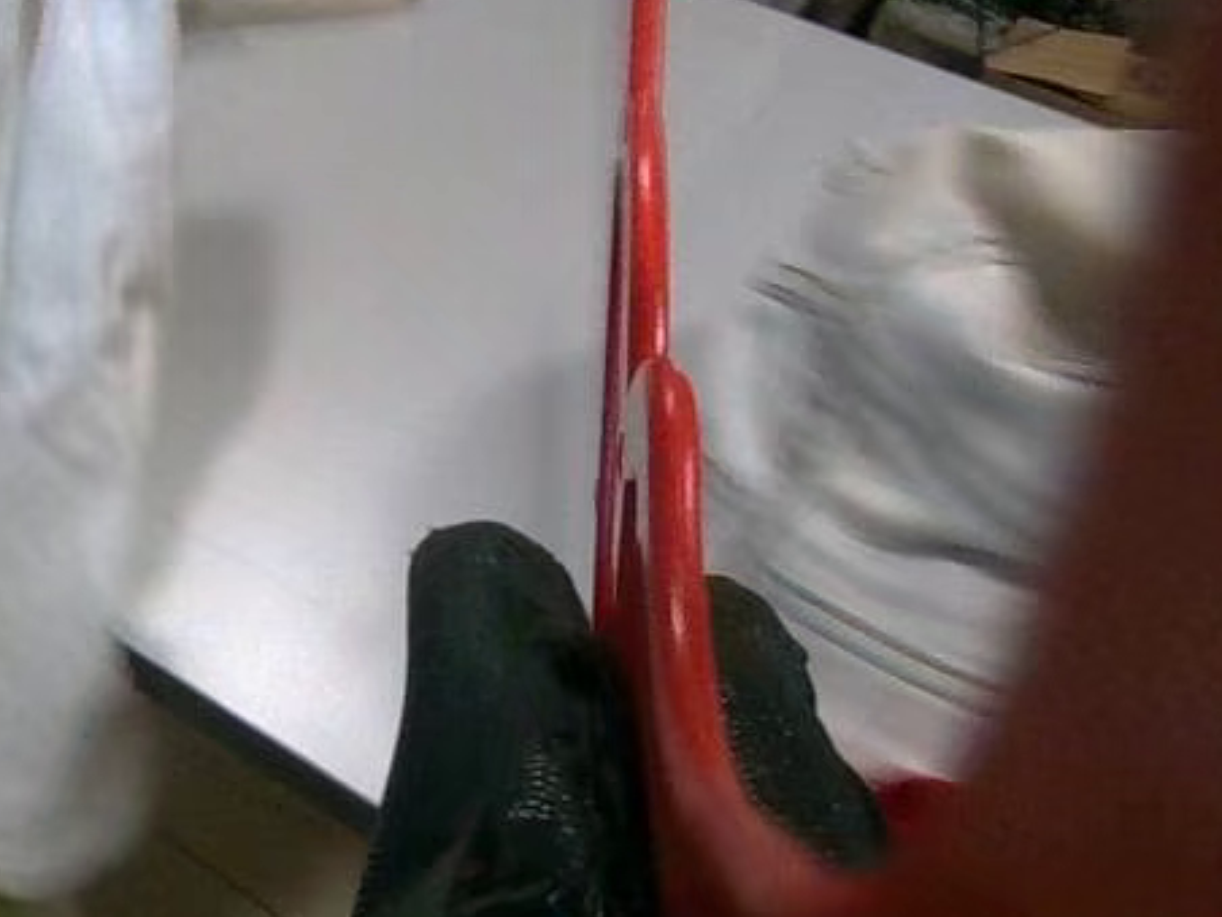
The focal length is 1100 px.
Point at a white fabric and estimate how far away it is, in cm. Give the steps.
Position in the image: (907, 385)
Edges: (825, 656), (979, 131)
Span in the image = sqrt((979 - 825)^2 + (656 - 131)^2) = 547 px
True span ≈ 12.7 cm
Distance = focal length * true span / span in the image = 1100 * 12.7 / 547 = 25.5 cm
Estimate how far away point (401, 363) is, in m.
0.38
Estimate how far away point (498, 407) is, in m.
0.37
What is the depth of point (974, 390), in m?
0.25
